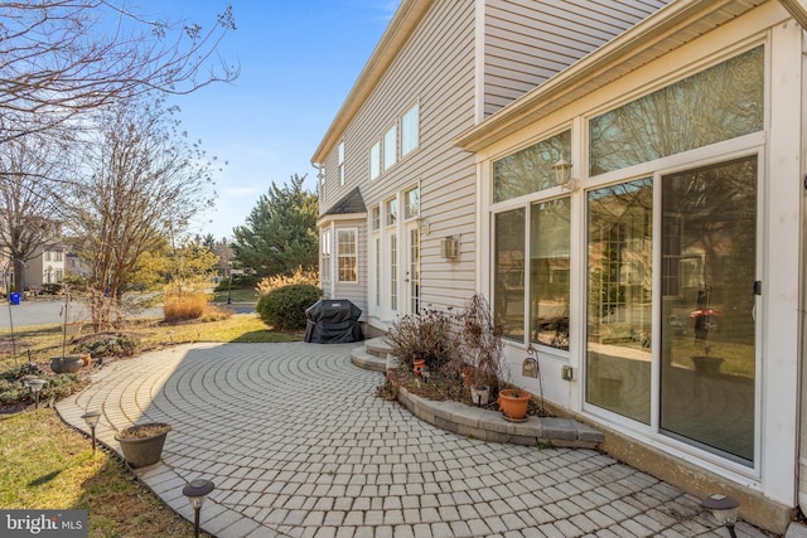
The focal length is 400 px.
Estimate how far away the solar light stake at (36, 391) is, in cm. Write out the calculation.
Endpoints: (45, 380), (36, 408)
True span ≈ 37.7 cm
Span in pixels = √((45 - 36)² + (408 - 380)²) = 29 px
Distance from the camera = focal length · true span / span in pixels = 400 · 37.7 / 29 = 520.0 cm
